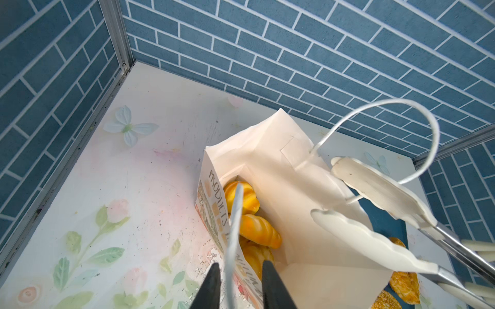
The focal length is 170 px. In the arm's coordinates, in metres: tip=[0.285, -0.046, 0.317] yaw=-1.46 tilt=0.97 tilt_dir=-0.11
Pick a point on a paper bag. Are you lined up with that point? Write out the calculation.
Paper bag: at (329, 277)
Spot straight below the gripper: (192, 265)
Error right in the image ≈ 0.155 m
Error up in the image ≈ -0.013 m
Image right, in the arm's axes = (cos(yaw), sin(yaw)) = (cos(-1.46), sin(-1.46)) = (0.111, -0.994)
Image up, in the arm's axes = (-sin(yaw), cos(yaw)) = (0.994, 0.111)
Move = error right × image right + error up × image up = 0.155 × (0.111, -0.994) + (-0.013) × (0.994, 0.111) = (0.004, -0.156) m
New position = tip + move = (0.285, -0.046) + (0.004, -0.156) = (0.289, -0.202) m
Distance to move = √(0.004² + (-0.156)²) = 0.156 m
Lined up (within 0.02 m)? 0.156 ≥ 0.02, so no
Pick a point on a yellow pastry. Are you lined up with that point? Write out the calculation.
Yellow pastry: at (256, 229)
Spot straight below the gripper: (192, 265)
Error right in the image ≈ 0.083 m
Error up in the image ≈ 0.047 m
Image right, in the arm's axes = (cos(yaw), sin(yaw)) = (cos(-1.46), sin(-1.46)) = (0.111, -0.994)
Image up, in the arm's axes = (-sin(yaw), cos(yaw)) = (0.994, 0.111)
Move = error right × image right + error up × image up = 0.083 × (0.111, -0.994) + 0.047 × (0.994, 0.111) = (0.056, -0.077) m
New position = tip + move = (0.285, -0.046) + (0.056, -0.077) = (0.341, -0.123) m
Distance to move = √(0.056² + (-0.077)²) = 0.095 m
Lined up (within 0.02 m)? 0.095 ≥ 0.02, so no
